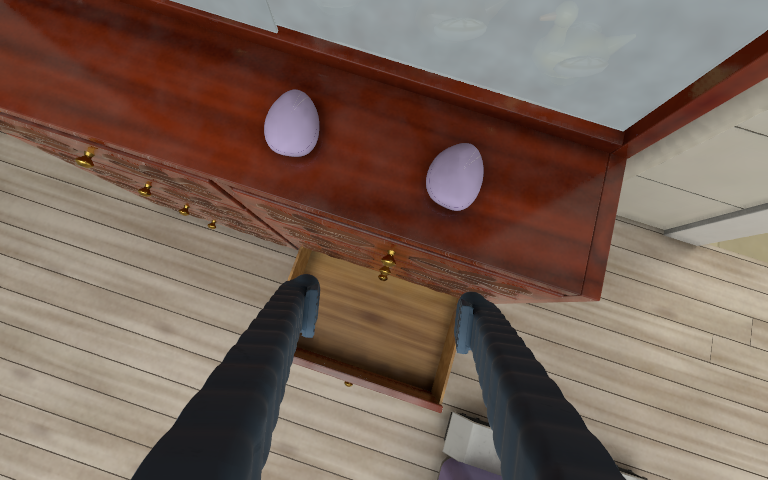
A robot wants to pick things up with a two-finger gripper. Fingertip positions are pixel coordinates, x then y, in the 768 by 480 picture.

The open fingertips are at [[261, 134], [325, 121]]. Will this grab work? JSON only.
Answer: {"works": true}

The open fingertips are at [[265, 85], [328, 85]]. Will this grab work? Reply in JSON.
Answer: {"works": false, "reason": "misses"}

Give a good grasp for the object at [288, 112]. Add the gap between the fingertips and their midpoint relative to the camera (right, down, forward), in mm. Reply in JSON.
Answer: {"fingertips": [[260, 129], [328, 129]], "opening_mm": 88, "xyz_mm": [-117, -145, 443]}

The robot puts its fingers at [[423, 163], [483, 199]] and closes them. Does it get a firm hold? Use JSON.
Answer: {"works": true}

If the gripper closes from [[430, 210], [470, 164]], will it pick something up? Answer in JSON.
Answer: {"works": false, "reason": "finger_hits_object"}

